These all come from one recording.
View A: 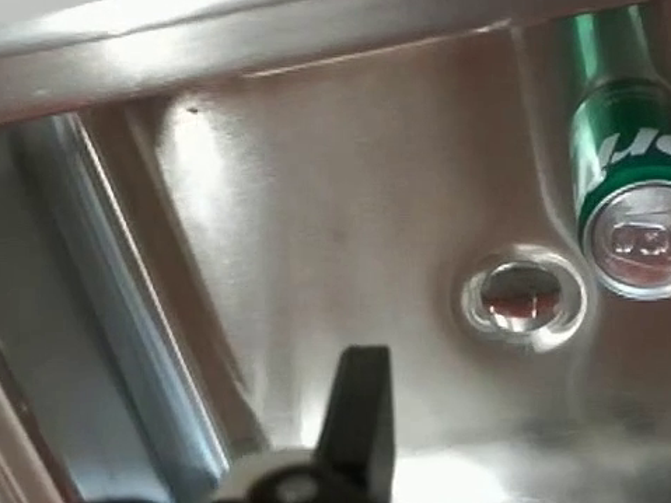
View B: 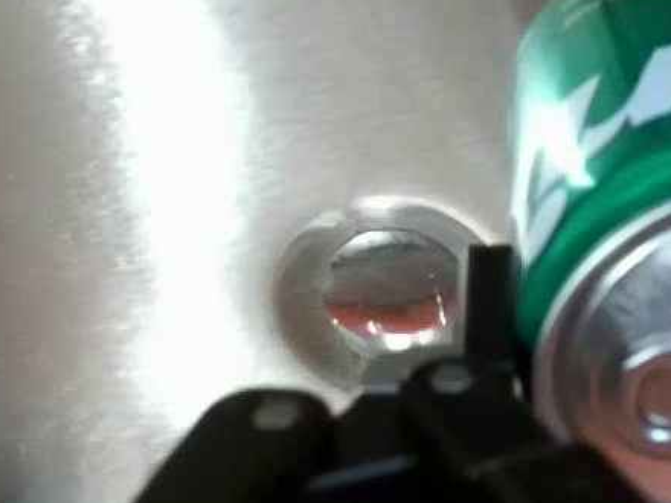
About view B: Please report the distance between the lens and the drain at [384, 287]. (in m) The drain at [384, 287] sits 0.308 metres from the camera.
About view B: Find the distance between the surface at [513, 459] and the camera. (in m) Looking through the camera, the surface at [513, 459] is about 0.102 metres away.
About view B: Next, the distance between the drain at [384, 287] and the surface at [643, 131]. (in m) The estimated distance from the surface at [643, 131] to the drain at [384, 287] is 0.171 metres.
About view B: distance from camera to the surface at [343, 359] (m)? Along the camera's viewing axis, the surface at [343, 359] is 0.322 metres out.
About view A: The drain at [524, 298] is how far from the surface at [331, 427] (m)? Measured point to point, the surface at [331, 427] and the drain at [524, 298] are 0.400 metres apart.
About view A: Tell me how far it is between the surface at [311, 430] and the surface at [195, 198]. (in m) The surface at [311, 430] and the surface at [195, 198] sit about 0.150 metres from each other.
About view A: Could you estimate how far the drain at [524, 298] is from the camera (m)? The camera's distance to the drain at [524, 298] comes out to 0.521 metres.
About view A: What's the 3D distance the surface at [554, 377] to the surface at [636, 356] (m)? The segment joining the surface at [554, 377] and the surface at [636, 356] has a length of 0.046 metres.
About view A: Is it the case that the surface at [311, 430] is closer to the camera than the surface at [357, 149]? no
